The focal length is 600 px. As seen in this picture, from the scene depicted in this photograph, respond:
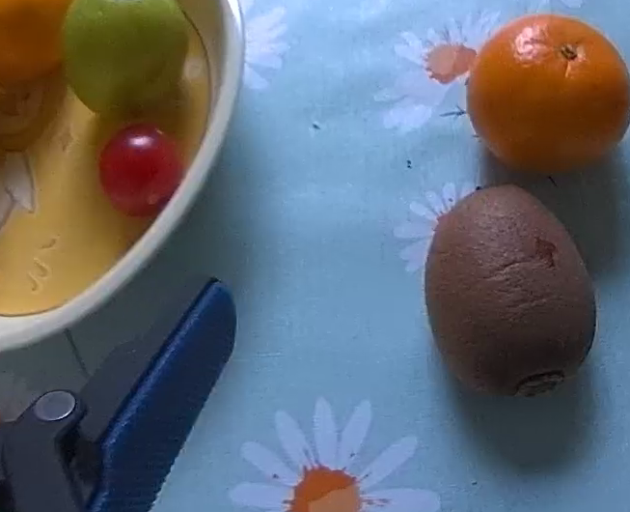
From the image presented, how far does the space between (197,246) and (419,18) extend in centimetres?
13.2

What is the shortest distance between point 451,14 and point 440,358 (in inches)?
5.71

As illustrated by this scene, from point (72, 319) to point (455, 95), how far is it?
0.161 m

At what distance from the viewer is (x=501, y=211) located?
17.0 cm

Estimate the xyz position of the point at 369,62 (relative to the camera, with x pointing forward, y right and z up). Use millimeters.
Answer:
(231, 21, 78)

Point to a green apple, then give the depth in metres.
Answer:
(123, 41), 0.190 metres

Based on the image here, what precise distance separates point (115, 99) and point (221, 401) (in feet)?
0.358

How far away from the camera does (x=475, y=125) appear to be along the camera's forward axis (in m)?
0.191

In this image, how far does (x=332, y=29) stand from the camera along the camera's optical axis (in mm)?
239

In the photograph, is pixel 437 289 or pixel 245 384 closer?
pixel 437 289

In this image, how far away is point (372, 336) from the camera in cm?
19.5

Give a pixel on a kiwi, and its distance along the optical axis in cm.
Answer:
(508, 288), 15.7 cm

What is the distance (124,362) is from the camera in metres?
0.094

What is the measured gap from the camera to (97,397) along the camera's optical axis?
0.086 m

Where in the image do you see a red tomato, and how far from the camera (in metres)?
(140, 166), 0.192 metres

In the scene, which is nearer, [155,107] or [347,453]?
[347,453]

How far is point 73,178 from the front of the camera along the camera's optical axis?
22.5 cm

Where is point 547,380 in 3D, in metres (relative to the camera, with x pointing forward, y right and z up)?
(0.158, 0.063, -0.037)

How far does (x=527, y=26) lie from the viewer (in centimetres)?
17.7

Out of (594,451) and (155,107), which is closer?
(594,451)
